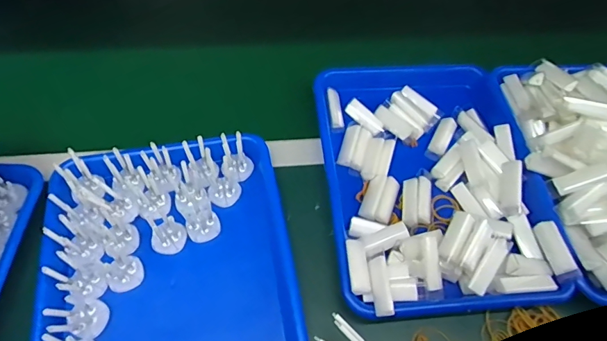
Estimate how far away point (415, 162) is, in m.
0.49
